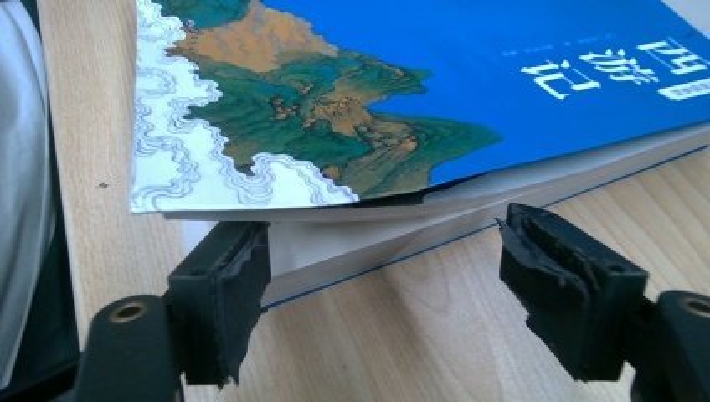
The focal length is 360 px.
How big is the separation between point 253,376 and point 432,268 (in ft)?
0.239

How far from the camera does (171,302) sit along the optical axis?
65mm

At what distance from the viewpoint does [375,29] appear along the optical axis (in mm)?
148

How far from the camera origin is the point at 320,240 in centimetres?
11.5

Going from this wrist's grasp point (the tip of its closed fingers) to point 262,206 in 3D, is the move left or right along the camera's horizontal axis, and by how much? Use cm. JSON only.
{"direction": "left", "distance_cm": 2.8}

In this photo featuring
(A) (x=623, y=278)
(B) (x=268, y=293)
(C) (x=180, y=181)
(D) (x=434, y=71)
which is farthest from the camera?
(D) (x=434, y=71)

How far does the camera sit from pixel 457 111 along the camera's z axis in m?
0.128

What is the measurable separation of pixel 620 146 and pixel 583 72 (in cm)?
3.5

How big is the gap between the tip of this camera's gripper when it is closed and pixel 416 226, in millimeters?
13

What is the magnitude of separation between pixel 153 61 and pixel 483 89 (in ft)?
0.387

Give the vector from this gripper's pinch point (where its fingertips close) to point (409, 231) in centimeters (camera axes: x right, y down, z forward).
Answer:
(0.9, 0.1, 0.5)

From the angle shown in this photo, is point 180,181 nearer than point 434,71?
Yes

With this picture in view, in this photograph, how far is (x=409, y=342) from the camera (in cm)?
12.6

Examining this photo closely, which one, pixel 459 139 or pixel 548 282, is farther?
pixel 459 139

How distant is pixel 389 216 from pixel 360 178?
0.015 metres

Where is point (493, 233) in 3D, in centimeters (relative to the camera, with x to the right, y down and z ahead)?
(5.7, 1.3, 14.7)

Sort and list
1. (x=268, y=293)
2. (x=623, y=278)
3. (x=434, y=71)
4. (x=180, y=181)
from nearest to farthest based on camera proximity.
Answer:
(x=623, y=278), (x=180, y=181), (x=268, y=293), (x=434, y=71)

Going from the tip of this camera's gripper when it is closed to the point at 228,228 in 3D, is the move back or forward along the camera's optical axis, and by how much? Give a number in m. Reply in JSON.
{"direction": "back", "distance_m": 0.031}

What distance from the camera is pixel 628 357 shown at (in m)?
0.067

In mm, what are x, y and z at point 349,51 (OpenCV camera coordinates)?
(-2, -58, 139)

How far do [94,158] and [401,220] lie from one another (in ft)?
0.421

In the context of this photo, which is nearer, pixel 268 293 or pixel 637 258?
pixel 268 293

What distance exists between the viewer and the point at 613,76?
0.470 feet

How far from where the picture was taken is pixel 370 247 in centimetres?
11.7

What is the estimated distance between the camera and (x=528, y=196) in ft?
0.427

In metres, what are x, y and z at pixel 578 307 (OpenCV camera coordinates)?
(0.043, 0.020, 0.069)

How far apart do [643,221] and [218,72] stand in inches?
7.23
